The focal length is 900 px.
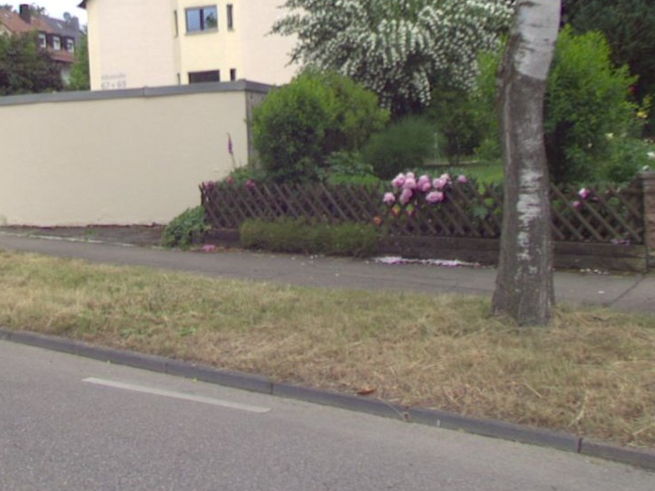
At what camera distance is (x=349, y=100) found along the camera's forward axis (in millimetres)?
14673

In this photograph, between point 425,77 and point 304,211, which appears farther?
point 425,77

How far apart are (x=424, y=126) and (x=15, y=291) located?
9.03 meters

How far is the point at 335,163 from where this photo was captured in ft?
49.2

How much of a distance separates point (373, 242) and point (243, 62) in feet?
91.7

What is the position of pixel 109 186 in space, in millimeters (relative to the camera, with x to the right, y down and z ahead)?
(-3970, -1026, 15921)

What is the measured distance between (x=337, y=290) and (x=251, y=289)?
2.74 feet

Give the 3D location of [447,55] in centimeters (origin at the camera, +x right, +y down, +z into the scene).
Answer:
(220, -347, 1713)

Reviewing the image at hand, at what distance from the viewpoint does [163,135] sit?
15511 mm

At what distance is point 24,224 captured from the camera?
54.1ft

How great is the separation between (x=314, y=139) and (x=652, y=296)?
576 cm

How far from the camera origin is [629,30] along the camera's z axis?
19.1 meters

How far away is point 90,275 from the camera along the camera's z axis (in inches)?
383

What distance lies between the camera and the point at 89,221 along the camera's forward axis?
1610 centimetres

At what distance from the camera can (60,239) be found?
1454cm

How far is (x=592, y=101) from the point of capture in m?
10.6

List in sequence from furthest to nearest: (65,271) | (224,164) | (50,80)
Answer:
(50,80) > (224,164) > (65,271)

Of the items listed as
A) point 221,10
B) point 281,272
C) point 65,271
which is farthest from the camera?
point 221,10

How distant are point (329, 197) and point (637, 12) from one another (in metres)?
10.4

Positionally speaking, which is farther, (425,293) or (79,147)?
(79,147)

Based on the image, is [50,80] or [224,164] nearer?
[224,164]

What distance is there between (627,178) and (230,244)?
16.8 ft

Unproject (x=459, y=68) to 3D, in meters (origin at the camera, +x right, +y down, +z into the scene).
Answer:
(2.36, -3.16, 16.88)
